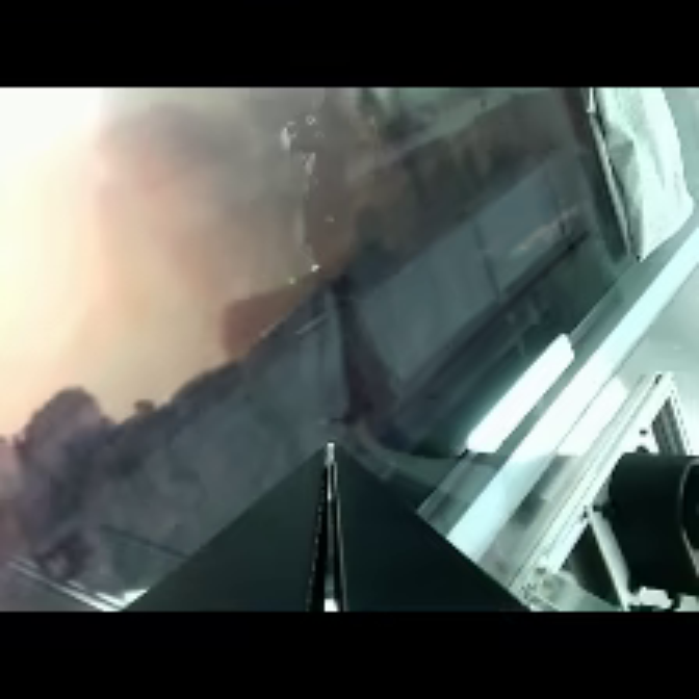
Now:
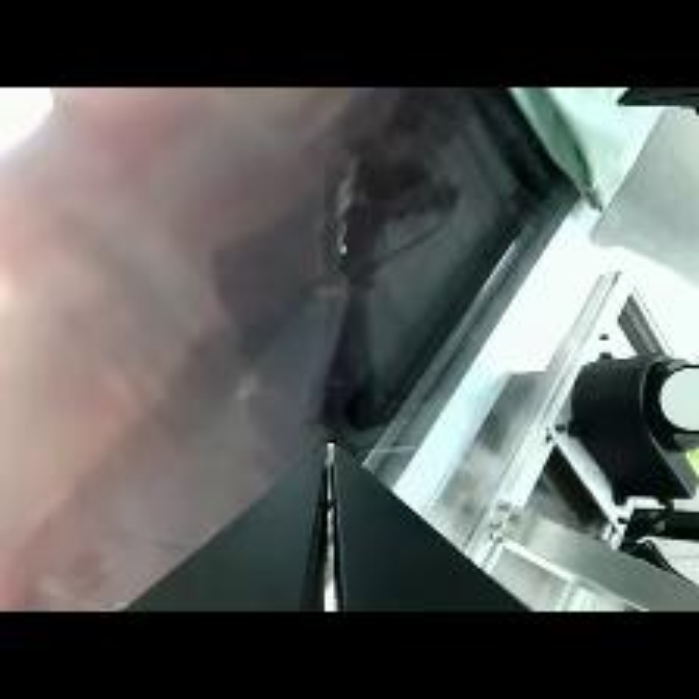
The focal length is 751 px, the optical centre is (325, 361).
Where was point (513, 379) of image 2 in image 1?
[559, 453]
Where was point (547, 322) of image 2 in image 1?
[595, 408]
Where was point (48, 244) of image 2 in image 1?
[211, 238]
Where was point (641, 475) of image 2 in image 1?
[660, 568]
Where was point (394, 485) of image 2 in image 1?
[448, 532]
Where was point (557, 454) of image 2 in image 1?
[589, 532]
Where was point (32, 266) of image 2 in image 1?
[194, 254]
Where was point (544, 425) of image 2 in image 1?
[582, 503]
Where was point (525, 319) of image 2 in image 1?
[579, 400]
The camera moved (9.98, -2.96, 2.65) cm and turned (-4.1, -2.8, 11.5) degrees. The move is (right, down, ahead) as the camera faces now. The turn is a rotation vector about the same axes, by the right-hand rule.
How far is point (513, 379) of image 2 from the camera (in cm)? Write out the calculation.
Same point in image 1: (559, 453)
Lens distortion: small
With the camera's turn undone = (559, 453) rotated by (4.1, 2.8, -11.5) degrees = (607, 348)
Disparity in x = 607 - 513 = 94 px
Pixels from centre = 607 - 325 = 282 px
Depth = (focal length * move right - pixels from centre * move ahead) / disparity = (751 * 9.98 - 282 * 2.65) / 94 = (7494.98 - 747.3) / 94 = 6747.68 / 94 = 71.8 cm
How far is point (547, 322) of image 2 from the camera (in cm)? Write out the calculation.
Same point in image 1: (595, 408)
Lens distortion: small
With the camera's turn undone = (595, 408) rotated by (4.1, 2.8, -11.5) degrees = (636, 295)
Disparity in x = 636 - 547 = 89 px
Pixels from centre = 636 - 325 = 311 px
Depth = (focal length * move right - pixels from centre * move ahead) / disparity = (751 * 9.98 - 311 * 2.65) / 89 = (7494.98 - 824.15) / 89 = 6670.83 / 89 = 75.0 cm
